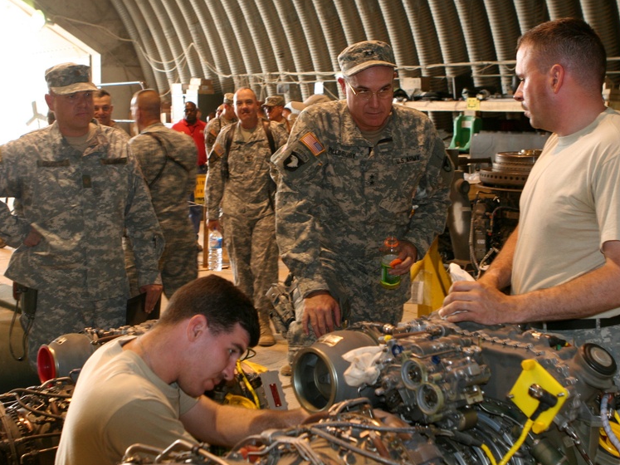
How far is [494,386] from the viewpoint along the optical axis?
6.15 feet

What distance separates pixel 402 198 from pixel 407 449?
6.25ft

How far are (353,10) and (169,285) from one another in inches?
326

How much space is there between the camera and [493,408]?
1.87 meters

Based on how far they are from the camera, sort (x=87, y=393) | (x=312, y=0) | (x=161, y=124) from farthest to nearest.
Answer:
(x=312, y=0), (x=161, y=124), (x=87, y=393)

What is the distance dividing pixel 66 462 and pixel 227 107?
7675mm

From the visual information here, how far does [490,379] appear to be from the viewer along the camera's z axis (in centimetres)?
188

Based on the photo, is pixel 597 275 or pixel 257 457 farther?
pixel 597 275

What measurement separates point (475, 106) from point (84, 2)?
11335 millimetres

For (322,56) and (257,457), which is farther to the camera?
(322,56)

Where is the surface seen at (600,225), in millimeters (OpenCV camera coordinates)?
(783, -19, 2170)

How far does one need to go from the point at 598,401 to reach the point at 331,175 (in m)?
1.63

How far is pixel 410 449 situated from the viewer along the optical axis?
1654 mm

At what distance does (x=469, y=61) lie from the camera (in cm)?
1115

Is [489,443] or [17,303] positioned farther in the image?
[17,303]

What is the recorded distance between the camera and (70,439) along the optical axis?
6.63 ft

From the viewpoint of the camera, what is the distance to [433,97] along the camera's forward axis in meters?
10.5

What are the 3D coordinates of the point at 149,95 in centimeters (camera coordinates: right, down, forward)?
(-119, -101, 596)

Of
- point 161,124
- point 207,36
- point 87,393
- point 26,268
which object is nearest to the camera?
point 87,393

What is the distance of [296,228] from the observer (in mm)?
3163

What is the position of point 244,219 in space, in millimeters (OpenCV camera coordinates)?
(-501, -99, 6153)

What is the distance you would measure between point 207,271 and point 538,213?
6.41 meters

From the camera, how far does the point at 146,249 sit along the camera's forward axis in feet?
13.7
